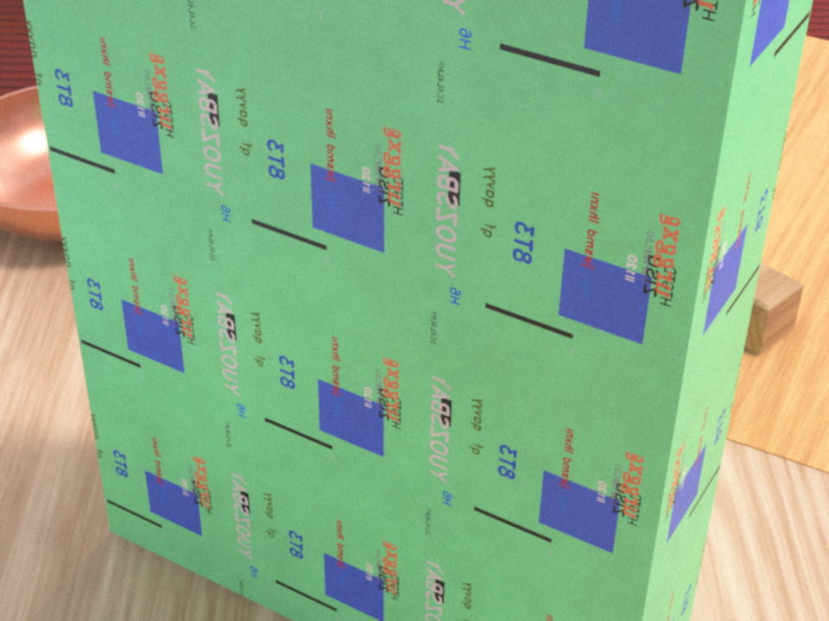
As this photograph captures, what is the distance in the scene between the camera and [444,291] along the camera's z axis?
15.17 inches

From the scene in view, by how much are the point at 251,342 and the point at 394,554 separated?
0.083 metres

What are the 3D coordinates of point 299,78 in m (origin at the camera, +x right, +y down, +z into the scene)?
(-0.030, -0.060, 0.372)

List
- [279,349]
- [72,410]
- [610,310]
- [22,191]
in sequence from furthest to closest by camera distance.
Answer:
[22,191]
[72,410]
[279,349]
[610,310]

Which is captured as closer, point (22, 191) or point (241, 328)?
point (241, 328)

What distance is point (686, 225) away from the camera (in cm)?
33.4

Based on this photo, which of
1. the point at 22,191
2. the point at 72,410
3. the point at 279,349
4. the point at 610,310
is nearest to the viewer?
the point at 610,310

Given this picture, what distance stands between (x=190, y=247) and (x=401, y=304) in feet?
0.243

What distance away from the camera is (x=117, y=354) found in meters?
0.480

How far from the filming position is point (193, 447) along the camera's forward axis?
485 millimetres

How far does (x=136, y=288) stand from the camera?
0.455 meters

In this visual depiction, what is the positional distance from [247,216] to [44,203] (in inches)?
13.14

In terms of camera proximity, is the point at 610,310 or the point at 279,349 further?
the point at 279,349

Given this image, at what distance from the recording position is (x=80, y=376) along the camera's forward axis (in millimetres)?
616

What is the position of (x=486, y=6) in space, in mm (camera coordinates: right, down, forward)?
(17, -70, 330)

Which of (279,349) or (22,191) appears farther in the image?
(22,191)

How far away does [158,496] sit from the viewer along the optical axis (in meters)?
0.513

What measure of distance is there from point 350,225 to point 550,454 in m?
0.084

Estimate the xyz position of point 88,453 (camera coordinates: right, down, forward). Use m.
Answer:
(-0.131, 0.057, 0.578)

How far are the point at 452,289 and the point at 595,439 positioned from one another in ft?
0.182

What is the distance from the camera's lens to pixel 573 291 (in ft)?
1.188

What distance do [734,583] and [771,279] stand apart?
0.523 feet

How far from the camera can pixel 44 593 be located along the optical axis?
1.703 feet
